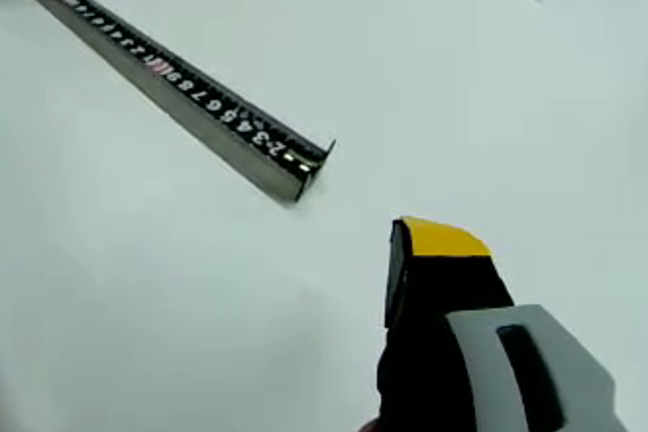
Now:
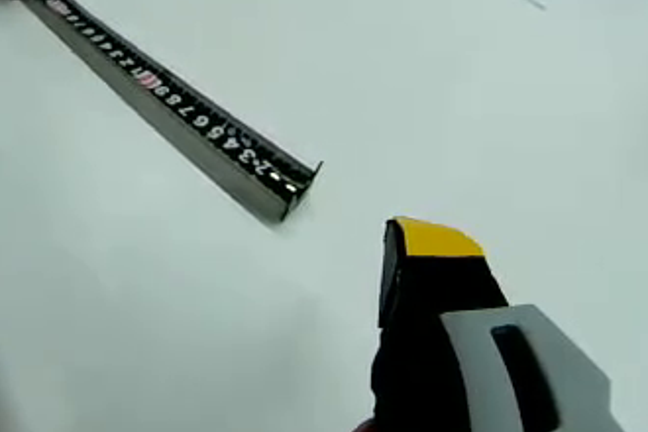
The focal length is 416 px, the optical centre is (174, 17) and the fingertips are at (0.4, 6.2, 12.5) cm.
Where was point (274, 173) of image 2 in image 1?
[288, 154]
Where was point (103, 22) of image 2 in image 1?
[111, 12]
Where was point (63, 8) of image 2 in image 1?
out of view
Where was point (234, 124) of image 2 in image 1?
[247, 108]
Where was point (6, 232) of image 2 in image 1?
[5, 228]
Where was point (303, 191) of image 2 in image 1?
[316, 171]
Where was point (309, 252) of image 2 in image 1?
[317, 239]
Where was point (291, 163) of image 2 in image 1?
[304, 145]
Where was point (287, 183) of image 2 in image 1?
[301, 163]
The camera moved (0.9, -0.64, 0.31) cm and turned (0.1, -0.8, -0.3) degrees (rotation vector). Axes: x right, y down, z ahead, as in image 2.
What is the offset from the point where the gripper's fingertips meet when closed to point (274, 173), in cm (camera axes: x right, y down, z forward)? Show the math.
In image 1: (288, 154)
Lens distortion: large, but it mostly cancels out here
Corrected for the turn = (288, 154) rotated by (-0.1, 0.8, 0.3) degrees = (294, 156)
Shift in x = 294 - 274 = 20 px
Pixels from centre = 294 - 174 = 120 px
Depth = (focal length * move right - pixels from centre * move ahead) / shift = (416 * 0.9 - 120 * 0.31) / 20 = (374.4 - 37.2) / 20 = 337.2 / 20 = 16.9 cm
Right of the camera: about 4.4 cm
Down from the camera: about 6.9 cm
From the fingertips = (right, down, depth) - fingertips = (4.4, 6.9, 16.9) - (0.4, 6.2, 12.5) = (4.0, 0.7, 4.4) cm
Would the fingertips close on that exact spot? no
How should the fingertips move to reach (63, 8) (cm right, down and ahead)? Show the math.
In image 1: out of view, so can't triangulate
Depth by eye: about 27.4 cm
Right of the camera: about -7.5 cm
Down from the camera: about -0.6 cm
From the fingertips = (right, down, depth) - fingertips = (-7.5, -0.6, 27.4) - (0.4, 6.2, 12.5) = (-7.9, -6.8, 14.9) cm
Would the fingertips close on that exact spot? no
